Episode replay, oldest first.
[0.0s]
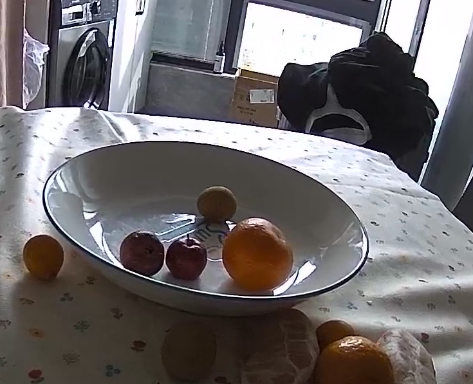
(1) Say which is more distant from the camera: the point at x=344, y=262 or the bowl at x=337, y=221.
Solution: The bowl at x=337, y=221.
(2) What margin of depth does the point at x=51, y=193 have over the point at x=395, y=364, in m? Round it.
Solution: 0.06 metres.
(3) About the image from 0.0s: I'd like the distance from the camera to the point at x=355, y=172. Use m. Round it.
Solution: 0.54 metres.
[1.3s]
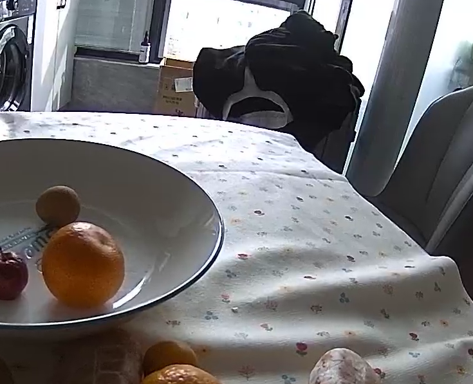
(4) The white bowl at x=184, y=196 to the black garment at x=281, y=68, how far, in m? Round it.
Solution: 0.99 metres.
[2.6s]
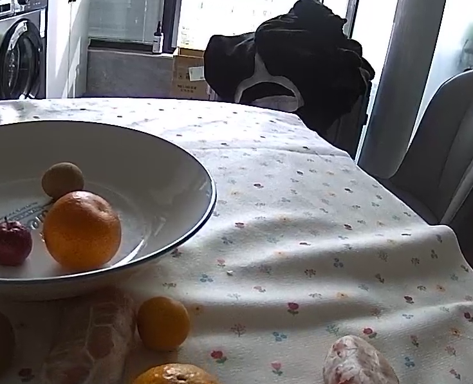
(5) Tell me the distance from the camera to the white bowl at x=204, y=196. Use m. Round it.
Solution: 0.28 metres.
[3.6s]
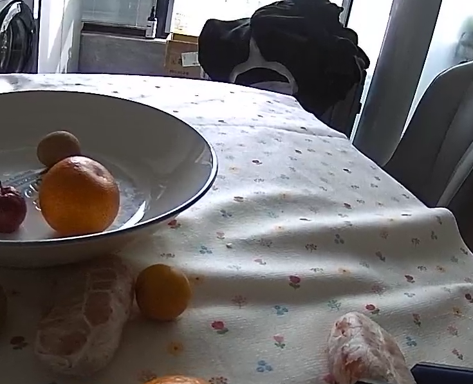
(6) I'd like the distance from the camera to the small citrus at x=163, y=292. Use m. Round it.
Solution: 0.20 metres.
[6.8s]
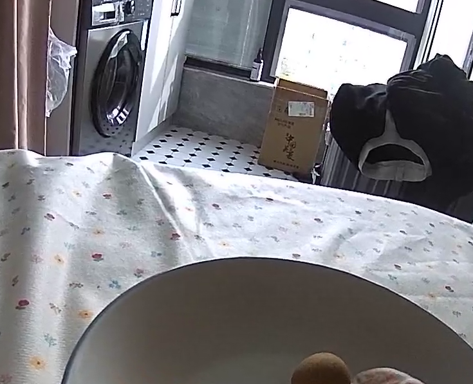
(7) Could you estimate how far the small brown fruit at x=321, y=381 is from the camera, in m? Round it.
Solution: 0.20 metres.
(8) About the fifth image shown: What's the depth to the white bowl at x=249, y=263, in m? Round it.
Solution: 0.25 metres.
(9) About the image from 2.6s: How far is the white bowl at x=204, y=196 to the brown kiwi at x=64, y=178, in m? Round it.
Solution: 0.10 metres.
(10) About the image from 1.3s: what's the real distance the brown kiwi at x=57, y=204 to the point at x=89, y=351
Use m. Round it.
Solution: 0.13 metres.
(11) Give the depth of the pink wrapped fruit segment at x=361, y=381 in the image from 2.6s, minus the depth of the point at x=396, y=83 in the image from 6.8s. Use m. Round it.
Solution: -0.98 metres.
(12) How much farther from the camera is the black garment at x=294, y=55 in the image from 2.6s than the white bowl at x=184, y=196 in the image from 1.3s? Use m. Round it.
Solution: 0.92 metres.
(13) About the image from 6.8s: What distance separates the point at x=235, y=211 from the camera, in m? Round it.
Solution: 0.39 metres.
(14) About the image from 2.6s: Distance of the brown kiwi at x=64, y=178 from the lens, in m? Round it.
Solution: 0.31 metres.
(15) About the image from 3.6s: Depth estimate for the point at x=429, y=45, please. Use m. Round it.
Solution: 1.22 metres.
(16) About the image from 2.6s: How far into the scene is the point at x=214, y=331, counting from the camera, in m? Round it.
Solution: 0.23 metres.
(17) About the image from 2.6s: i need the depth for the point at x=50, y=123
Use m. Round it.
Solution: 0.35 metres.
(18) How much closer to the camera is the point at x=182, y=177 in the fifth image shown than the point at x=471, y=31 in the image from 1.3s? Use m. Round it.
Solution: 0.81 metres.
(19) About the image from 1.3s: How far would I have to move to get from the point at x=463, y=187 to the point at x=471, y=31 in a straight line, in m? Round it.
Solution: 0.58 metres.
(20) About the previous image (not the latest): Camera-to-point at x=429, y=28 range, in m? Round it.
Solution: 1.20 metres.
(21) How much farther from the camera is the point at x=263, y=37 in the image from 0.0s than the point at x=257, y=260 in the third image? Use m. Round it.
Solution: 2.61 metres.
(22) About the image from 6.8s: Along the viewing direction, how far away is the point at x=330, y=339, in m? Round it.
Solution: 0.24 metres.
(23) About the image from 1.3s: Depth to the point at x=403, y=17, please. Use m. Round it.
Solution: 1.23 metres.
